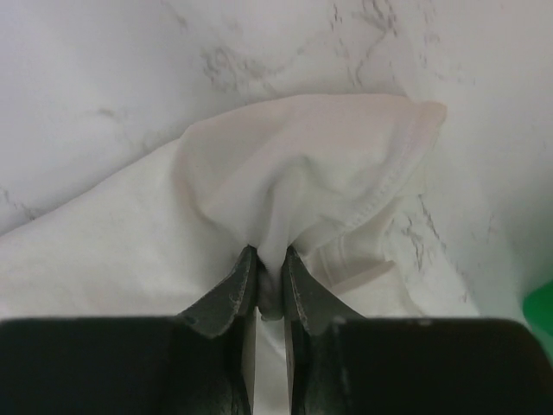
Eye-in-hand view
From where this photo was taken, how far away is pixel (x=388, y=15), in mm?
Roughly 138mm.
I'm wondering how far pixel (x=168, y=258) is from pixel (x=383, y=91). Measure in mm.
I get 120mm.
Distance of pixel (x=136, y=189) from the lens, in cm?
About 14.8cm.
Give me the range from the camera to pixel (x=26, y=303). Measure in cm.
15.4cm, roughly.
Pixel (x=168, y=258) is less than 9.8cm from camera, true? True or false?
false
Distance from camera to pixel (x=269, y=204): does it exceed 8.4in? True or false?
false
